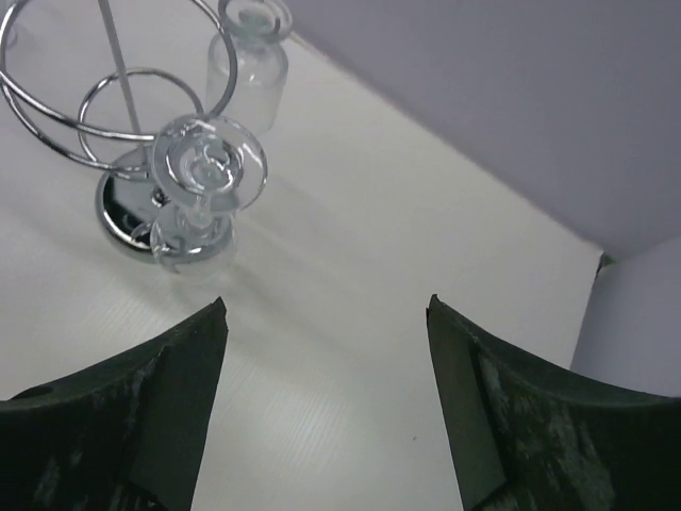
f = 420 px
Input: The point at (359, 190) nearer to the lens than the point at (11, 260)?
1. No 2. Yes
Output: 1
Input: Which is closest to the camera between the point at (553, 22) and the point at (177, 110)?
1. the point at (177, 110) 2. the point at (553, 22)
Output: 2
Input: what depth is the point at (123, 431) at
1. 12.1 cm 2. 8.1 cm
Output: 2
